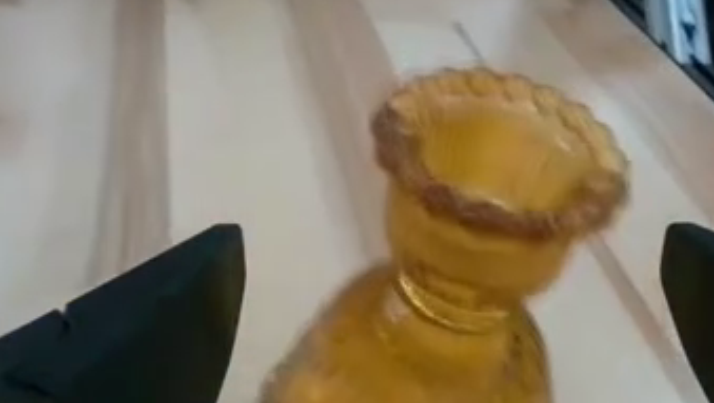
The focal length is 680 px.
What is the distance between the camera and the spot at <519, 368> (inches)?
5.2 inches.
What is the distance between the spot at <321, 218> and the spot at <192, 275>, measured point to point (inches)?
5.0 inches.
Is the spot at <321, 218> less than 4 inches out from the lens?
No.
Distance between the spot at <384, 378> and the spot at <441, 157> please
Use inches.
2.0 inches.
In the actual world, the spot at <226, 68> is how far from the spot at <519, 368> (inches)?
7.1 inches.
